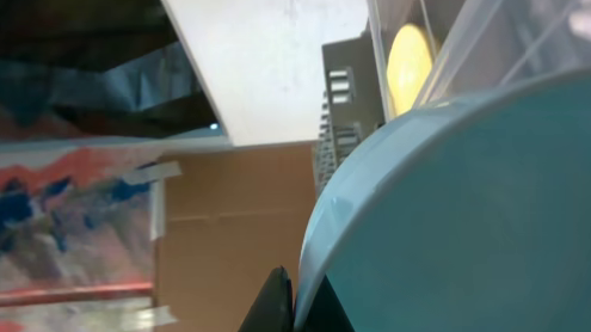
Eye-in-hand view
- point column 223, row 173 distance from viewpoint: 122.7 centimeters
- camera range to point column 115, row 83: 104.7 centimeters
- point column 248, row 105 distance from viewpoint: 101.1 centimeters
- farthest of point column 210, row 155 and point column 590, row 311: Point column 210, row 155
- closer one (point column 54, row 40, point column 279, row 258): Point column 54, row 40
